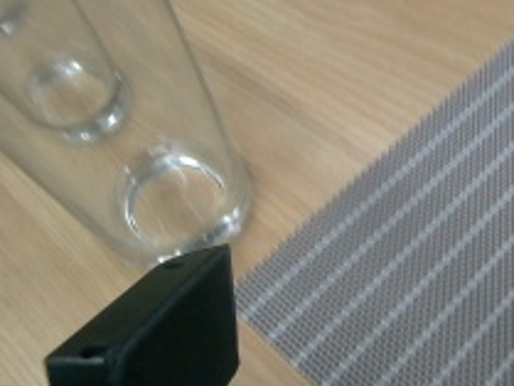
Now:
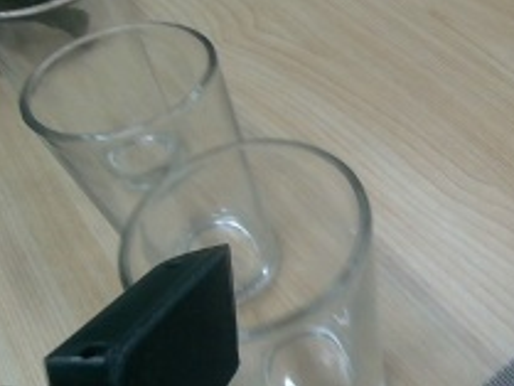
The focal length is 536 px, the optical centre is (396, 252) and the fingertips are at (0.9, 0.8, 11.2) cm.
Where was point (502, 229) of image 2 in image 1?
[372, 40]
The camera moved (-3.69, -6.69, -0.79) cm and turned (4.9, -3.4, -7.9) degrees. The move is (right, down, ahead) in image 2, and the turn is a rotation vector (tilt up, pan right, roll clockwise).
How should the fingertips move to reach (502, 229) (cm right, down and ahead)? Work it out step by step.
Same point in image 1: (372, 40)
Lens distortion: small
Corrected for the turn = (372, 40) rotated by (-4.9, 3.4, 7.9) degrees = (429, 92)
Disparity in y = 92 - 229 = -137 px
Pixels from centre = 92 - 252 = -160 px
Depth = (focal length * move down - pixels from centre * move ahead) / disparity = (536 * (-6.69) - (-160) * (-0.79)) / (-137) = (-3585.84 - 126.4) / (-137) = -3712.24 / (-137) = 27.1 cm
Right of the camera = (x - centre x) * depth / focal length = (502 - 396) * 27.1 / 536 = 5.4 cm
Down from the camera = (y - centre y) * depth / focal length = (229 - 252) * 27.1 / 536 = -1.2 cm
Offset = (right, down, depth) - fingertips = (5.4, -1.2, 27.1) - (0.9, 0.8, 11.2) = (4.5, -2.0, 15.9) cm
Between the fingers? no
